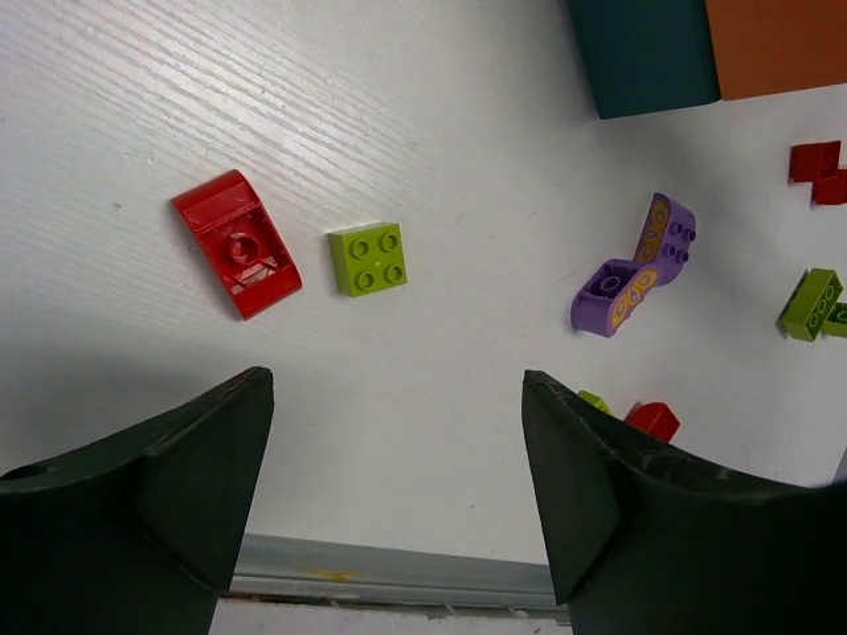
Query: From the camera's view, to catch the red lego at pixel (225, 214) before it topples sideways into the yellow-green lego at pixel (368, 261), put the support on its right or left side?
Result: Right.
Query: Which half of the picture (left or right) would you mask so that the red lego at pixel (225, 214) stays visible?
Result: Right.
